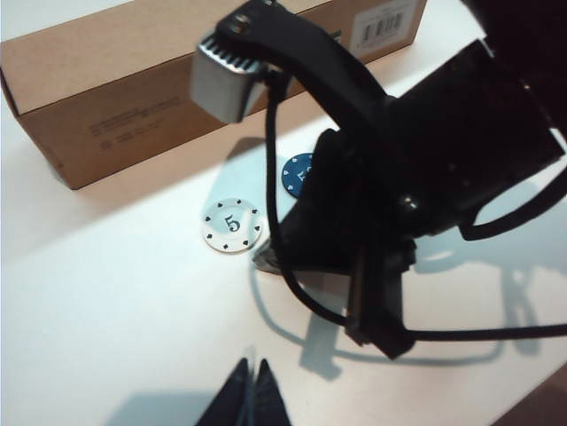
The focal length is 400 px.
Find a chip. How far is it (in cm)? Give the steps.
Position in the image: (231, 228)
Edge pixels: (202, 225), (261, 225)
Size in the image = 261 - 202 = 59 px
True size ≈ 3.7 cm
Distance = focal length * true size / size in the image = 400 * 3.7 / 59 = 25.1 cm
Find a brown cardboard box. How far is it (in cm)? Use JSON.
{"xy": [95, 84], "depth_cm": 21.7}
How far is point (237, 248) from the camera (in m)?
0.245
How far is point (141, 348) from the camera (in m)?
0.215
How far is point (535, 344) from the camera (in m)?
0.223
